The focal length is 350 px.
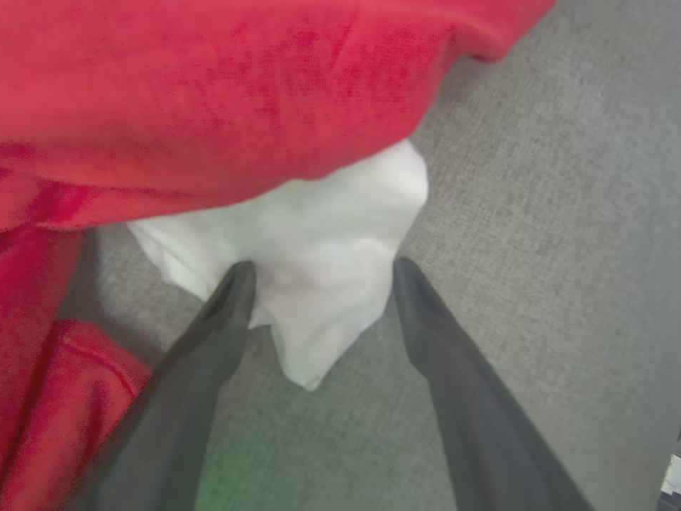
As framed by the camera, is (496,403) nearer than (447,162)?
Yes

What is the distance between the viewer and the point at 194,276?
0.095 meters

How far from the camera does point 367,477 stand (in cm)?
9.9

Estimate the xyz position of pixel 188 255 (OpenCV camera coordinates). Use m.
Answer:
(-0.042, 0.000, 0.094)

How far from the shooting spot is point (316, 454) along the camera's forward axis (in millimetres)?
97

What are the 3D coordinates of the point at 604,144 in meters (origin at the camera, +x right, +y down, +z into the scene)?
(0.100, -0.042, 0.127)

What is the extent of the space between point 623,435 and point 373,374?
0.094m

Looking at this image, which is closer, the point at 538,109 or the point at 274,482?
the point at 274,482

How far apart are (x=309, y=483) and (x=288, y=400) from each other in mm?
23

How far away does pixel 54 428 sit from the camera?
6.5 centimetres

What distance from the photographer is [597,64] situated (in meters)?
0.131

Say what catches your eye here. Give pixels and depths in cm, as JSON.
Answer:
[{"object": "white sleeve", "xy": [313, 226], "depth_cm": 9.3}]

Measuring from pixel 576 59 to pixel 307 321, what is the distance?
14.3 centimetres

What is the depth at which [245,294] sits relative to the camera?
89 mm

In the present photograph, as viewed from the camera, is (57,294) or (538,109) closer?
(57,294)

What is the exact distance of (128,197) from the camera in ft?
0.250

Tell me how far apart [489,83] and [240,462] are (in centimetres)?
14.4

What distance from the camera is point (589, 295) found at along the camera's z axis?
4.66 inches
